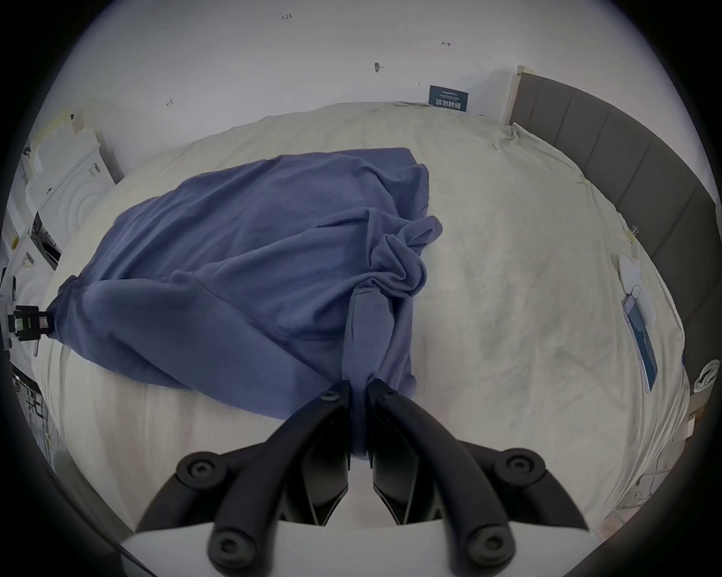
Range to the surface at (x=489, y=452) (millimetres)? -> 49 mm.
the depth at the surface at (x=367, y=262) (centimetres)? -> 16.2 cm.
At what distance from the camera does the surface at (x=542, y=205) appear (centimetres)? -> 24.0 cm.
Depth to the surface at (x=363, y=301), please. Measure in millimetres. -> 143 mm.
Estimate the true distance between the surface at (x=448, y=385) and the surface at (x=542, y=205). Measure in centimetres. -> 32.0 cm.
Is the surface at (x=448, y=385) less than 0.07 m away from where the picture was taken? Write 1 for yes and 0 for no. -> 0
